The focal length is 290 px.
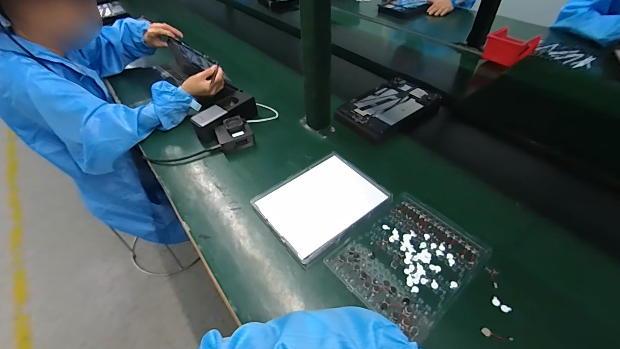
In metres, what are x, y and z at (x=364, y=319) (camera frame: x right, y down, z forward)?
(0.062, 0.166, 0.329)

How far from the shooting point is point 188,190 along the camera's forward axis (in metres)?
0.573

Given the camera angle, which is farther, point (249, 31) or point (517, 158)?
point (249, 31)

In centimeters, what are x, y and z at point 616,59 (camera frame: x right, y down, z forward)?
(93.4, -35.1, 87.2)

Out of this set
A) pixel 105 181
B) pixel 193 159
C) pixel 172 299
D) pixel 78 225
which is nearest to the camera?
pixel 193 159

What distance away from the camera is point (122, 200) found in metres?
0.921

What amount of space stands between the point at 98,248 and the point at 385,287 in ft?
4.894

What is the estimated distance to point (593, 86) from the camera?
0.859m

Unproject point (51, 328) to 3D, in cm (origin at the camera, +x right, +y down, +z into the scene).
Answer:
(-100.4, 59.9, 111.2)

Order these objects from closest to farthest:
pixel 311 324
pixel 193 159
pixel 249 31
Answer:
pixel 311 324 → pixel 193 159 → pixel 249 31

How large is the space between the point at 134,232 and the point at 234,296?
31.73 inches

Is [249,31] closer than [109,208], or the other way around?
[109,208]

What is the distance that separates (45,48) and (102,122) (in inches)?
9.28

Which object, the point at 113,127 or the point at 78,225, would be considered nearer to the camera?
the point at 113,127

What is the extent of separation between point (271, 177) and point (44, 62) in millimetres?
620

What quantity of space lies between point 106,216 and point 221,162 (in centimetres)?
64.4

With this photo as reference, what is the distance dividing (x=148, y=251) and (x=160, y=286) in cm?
22.2

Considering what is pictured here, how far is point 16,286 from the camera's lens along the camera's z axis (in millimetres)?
1243

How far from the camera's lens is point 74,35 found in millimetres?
708

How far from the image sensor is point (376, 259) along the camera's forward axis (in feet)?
1.492

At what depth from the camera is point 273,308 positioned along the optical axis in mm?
416

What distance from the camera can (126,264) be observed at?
1298mm

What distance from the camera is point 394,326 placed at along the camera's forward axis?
327mm
